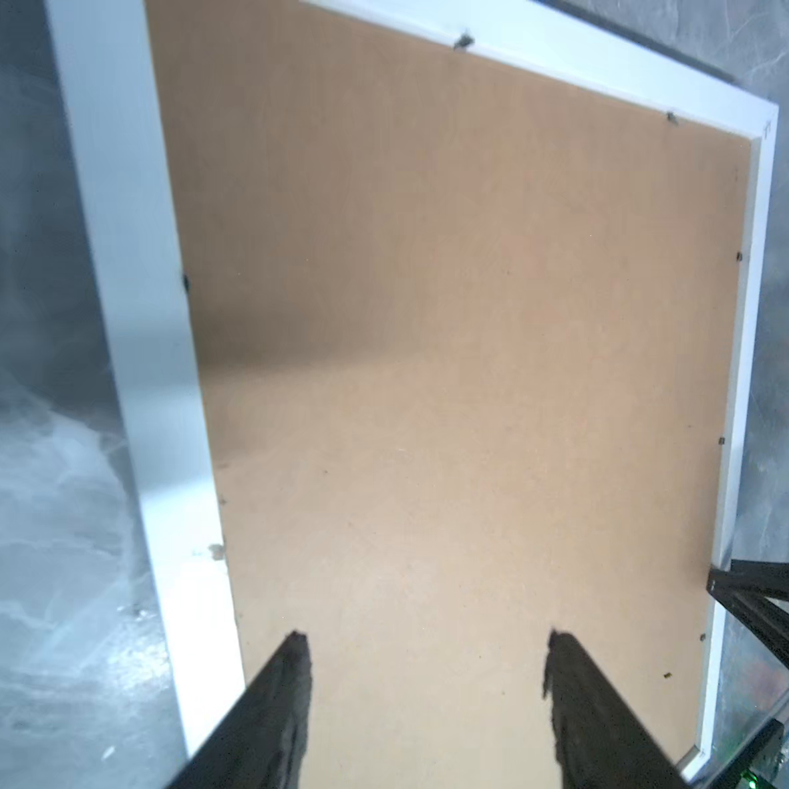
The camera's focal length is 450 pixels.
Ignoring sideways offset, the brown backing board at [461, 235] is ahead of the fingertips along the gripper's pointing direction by eleven centimetres.
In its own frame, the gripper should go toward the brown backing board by one centimetre right and seven centimetres up.
